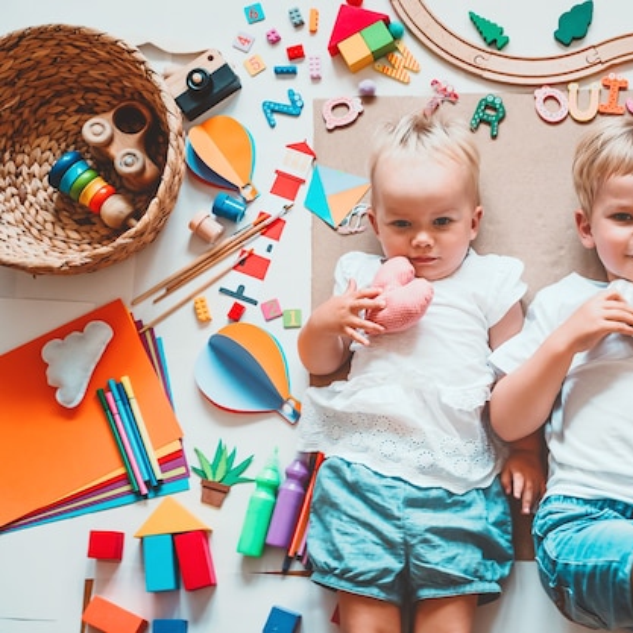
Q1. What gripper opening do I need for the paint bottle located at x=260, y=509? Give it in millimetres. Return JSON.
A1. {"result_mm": 32}

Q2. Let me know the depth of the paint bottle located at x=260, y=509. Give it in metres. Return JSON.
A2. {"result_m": 1.630}

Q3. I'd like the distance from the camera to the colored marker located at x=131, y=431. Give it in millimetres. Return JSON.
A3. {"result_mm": 1676}

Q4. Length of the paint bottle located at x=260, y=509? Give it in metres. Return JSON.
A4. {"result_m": 0.139}

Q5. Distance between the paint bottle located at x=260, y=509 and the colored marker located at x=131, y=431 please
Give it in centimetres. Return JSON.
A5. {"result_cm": 20.4}

